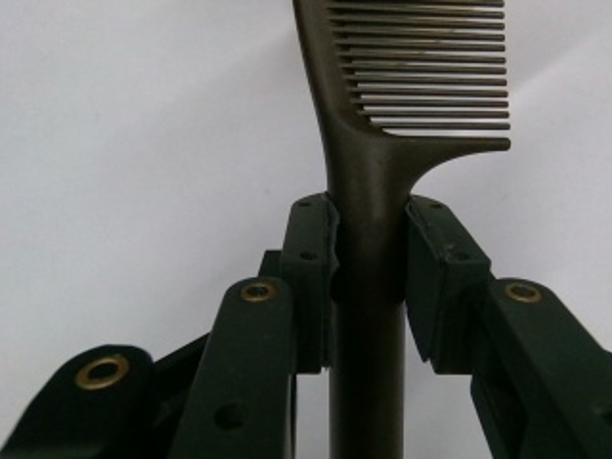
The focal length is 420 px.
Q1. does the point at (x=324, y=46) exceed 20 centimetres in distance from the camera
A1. No.

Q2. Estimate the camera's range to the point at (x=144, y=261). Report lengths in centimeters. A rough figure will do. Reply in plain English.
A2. Roughly 18 centimetres from the viewpoint.

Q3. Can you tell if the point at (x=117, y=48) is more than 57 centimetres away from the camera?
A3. No.

